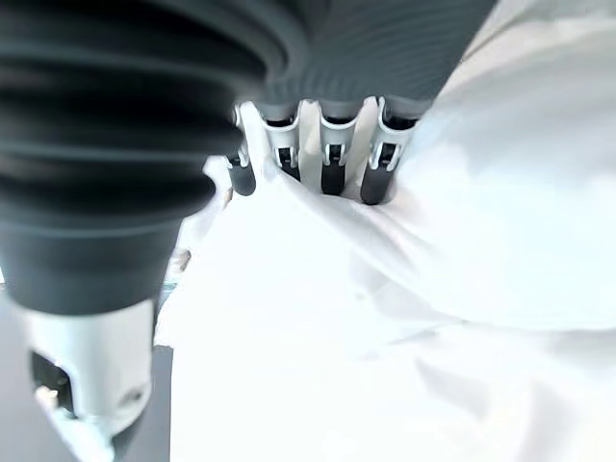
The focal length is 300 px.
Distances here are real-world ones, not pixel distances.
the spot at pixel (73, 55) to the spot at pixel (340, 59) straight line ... 4.8 cm
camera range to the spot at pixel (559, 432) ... 11.4 cm
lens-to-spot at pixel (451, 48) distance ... 6.1 cm
